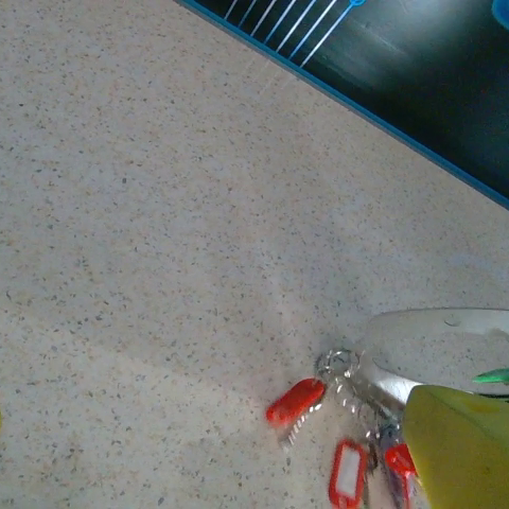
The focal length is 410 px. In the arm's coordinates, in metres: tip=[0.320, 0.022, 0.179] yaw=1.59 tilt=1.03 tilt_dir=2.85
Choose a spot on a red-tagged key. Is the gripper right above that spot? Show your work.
Red-tagged key: at (305, 392)
Spot straight below the gripper: (62, 442)
Error right in the image: about 0.167 m
Error up in the image: about 0.038 m
Image right, in the arm's axes = (cos(yaw), sin(yaw)) = (cos(1.59), sin(1.59)) = (-0.019, 1.000)
Image up, in the arm's axes = (-sin(yaw), cos(yaw)) = (-1.000, -0.019)
Move = error right * image right + error up * image up = 0.167 * (-0.019, 1.000) + 0.038 * (-1.000, -0.019) = (-0.041, 0.166) m
Target = tip + move = (0.320, 0.022) + (-0.041, 0.166) = (0.279, 0.188) m
Distance to move = sqrt((-0.041)^2 + 0.166^2) = 0.171 m
Lined up (within 0.02 m)? 0.171 >= 0.02, so no
